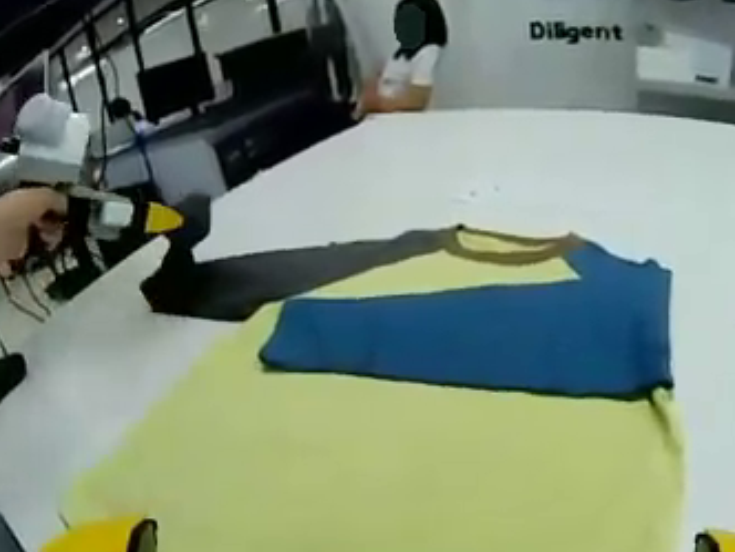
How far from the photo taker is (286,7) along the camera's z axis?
3309 mm

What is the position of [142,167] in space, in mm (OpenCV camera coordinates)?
(-1274, -628, 2386)

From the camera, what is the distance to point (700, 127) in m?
0.77

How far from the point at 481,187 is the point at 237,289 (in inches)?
13.21

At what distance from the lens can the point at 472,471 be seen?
0.23 metres

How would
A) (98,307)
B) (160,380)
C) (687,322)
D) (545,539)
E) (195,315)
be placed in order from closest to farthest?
(545,539), (687,322), (160,380), (195,315), (98,307)

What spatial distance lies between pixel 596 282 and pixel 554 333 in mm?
76

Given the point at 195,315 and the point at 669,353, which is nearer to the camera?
the point at 669,353

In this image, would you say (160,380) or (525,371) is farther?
(160,380)

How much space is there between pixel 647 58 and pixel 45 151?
2.10 m

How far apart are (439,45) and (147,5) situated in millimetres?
3697

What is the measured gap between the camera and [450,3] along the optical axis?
228.1 centimetres

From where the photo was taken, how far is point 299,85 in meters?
2.72

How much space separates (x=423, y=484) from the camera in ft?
0.75

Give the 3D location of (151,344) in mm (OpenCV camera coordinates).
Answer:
(-214, 63, 424)

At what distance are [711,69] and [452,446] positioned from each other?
7.464 feet

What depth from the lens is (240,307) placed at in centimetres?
43.5

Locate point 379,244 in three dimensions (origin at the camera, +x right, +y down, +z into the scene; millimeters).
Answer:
(13, -33, 494)

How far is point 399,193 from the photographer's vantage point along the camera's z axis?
0.63 m

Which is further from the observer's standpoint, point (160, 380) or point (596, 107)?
point (596, 107)

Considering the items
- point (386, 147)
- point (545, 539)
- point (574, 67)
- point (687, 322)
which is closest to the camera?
point (545, 539)

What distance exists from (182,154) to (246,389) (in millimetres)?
2186

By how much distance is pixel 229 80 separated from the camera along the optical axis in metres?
3.67
